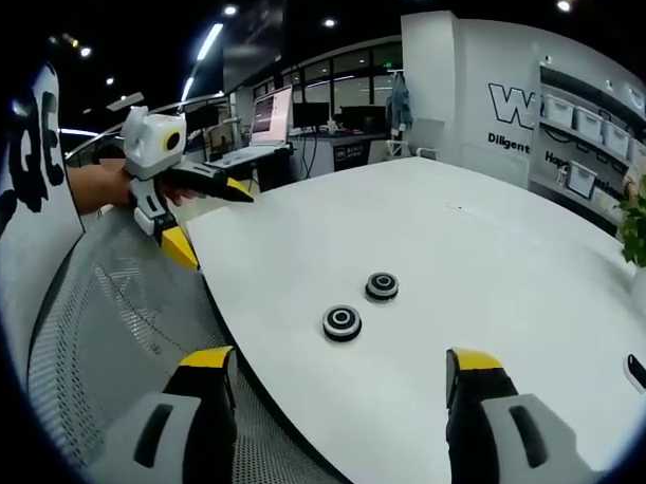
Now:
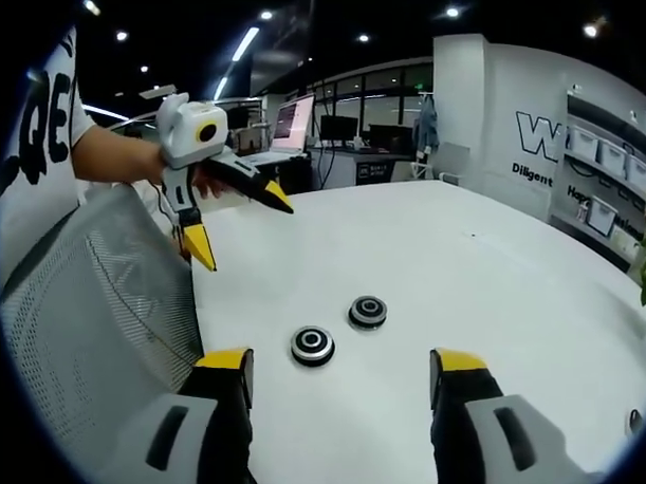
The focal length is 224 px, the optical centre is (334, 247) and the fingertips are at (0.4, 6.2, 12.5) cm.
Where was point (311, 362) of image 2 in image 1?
[343, 337]
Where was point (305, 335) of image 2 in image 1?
[335, 314]
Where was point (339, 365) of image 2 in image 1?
[367, 337]
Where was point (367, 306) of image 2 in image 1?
[381, 281]
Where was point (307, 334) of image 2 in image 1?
[336, 313]
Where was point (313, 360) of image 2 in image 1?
[345, 336]
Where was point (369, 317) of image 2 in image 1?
[384, 290]
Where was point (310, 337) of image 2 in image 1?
[340, 315]
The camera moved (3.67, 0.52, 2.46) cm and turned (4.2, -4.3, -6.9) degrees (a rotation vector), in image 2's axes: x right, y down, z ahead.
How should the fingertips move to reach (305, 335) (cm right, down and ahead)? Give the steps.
In image 1: (335, 314)
Lens distortion: small
Corrected for the turn = (335, 314) rotated by (-4.2, 4.3, 6.9) degrees = (343, 333)
Parallax in x = 343 - 305 = 38 px
Pixels from centre = 343 - 334 = 9 px
Depth = (focal length × move right - pixels from centre × move ahead) / parallax = (224 × 3.67 - 9 × 2.46) / 38 = (822.08 - 22.14) / 38 = 799.94 / 38 = 21.1 cm
Right of the camera ≈ -3.0 cm
Down from the camera ≈ 8.8 cm
From the fingertips = (right, down, depth) - fingertips = (-3.0, 8.8, 21.1) - (0.4, 6.2, 12.5) = (-3.4, 2.6, 8.6) cm
Between the fingers? no
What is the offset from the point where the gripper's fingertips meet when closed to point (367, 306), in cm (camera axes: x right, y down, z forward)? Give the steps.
In image 1: (381, 281)
Lens distortion: small
Corrected for the turn = (381, 281) rotated by (-4.2, 4.3, 6.9) degrees = (394, 305)
Parallax in x = 394 - 367 = 27 px
Pixels from centre = 394 - 334 = 60 px
Depth = (focal length × move right - pixels from centre × move ahead) / parallax = (224 × 3.67 - 60 × 2.46) / 27 = (822.08 - 147.6) / 27 = 674.48 / 27 = 25.0 cm
Right of the camera ≈ 3.8 cm
Down from the camera ≈ 6.9 cm
From the fingertips = (right, down, depth) - fingertips = (3.8, 6.9, 25.0) - (0.4, 6.2, 12.5) = (3.4, 0.7, 12.5) cm
Between the fingers? no
